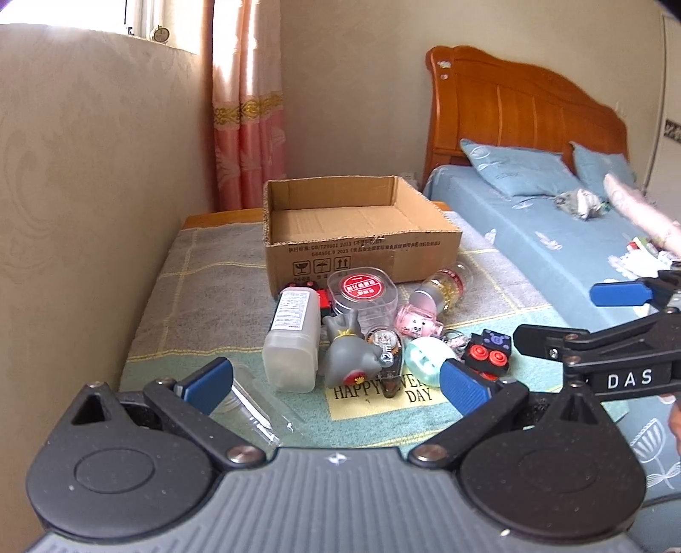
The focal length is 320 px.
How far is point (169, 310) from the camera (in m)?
0.358
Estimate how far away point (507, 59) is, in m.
1.194
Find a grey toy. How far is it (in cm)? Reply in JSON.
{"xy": [351, 361], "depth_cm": 26.9}
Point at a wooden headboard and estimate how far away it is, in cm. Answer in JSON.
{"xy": [488, 98], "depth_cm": 122.4}
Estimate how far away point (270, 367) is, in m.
0.262
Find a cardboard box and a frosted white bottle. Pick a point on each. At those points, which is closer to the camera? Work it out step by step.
Cardboard box: at (322, 225), depth ≈ 52.1 cm
Frosted white bottle: at (292, 340), depth ≈ 25.1 cm
Comparison: 25.1 < 52.1
Closer: frosted white bottle
